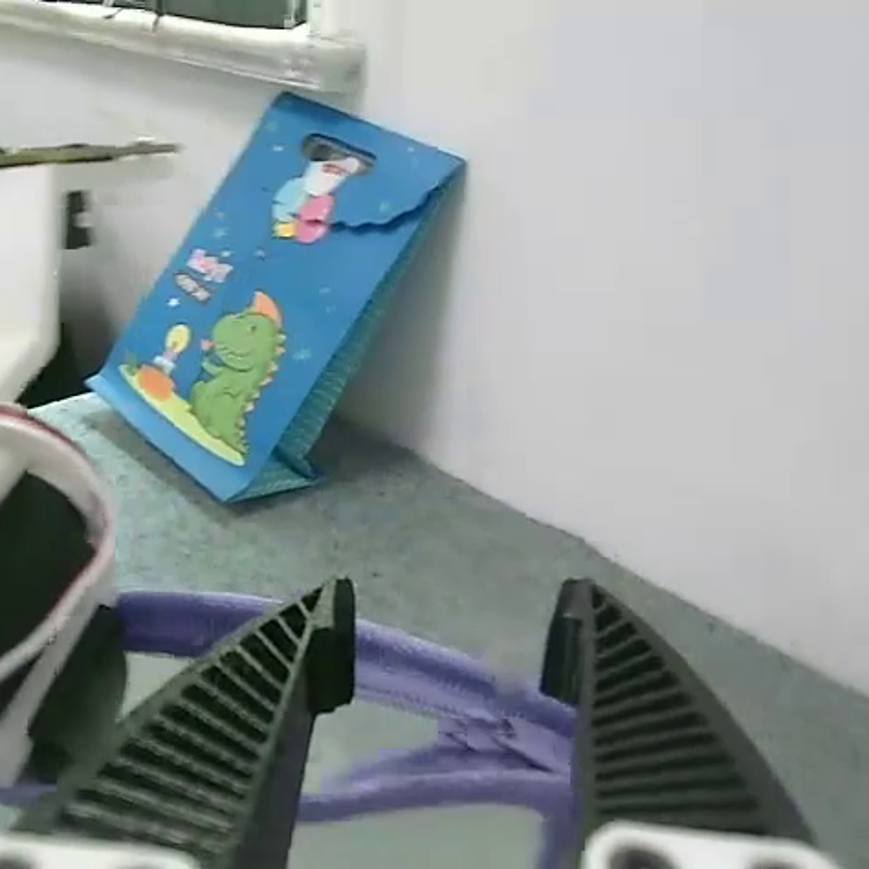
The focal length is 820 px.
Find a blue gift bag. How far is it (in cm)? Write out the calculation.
Pixel: (283, 296)
Endpoints: (182, 468), (357, 117)
Size in the image = sqrt((357 - 182)^2 + (468 - 117)^2) = 392 px
True size ≈ 28.7 cm
Distance = focal length * true size / size in the image = 820 * 28.7 / 392 = 60.0 cm
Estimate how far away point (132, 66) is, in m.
0.826
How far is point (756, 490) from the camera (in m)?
0.455
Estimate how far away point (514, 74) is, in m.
0.509
